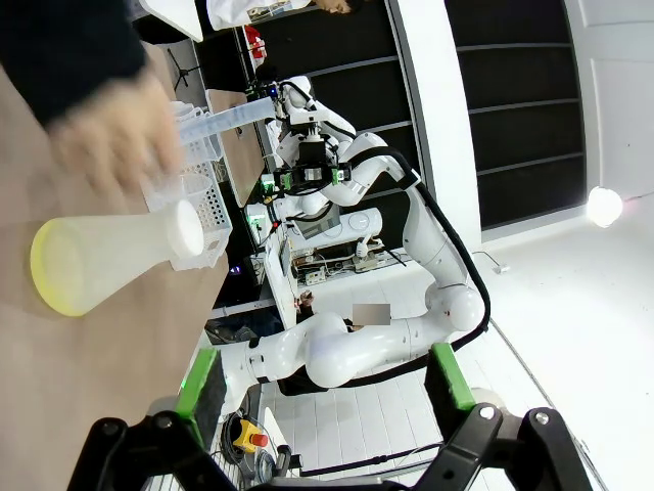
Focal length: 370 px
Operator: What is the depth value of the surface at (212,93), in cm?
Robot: 159.7 centimetres
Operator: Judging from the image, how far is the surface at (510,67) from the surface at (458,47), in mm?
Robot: 775 millimetres
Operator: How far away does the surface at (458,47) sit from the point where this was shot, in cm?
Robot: 389.3 centimetres
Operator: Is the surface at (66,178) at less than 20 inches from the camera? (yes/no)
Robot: yes
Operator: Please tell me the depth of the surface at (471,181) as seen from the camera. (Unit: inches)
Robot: 179.7 inches
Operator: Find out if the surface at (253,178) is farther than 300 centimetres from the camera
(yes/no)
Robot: no
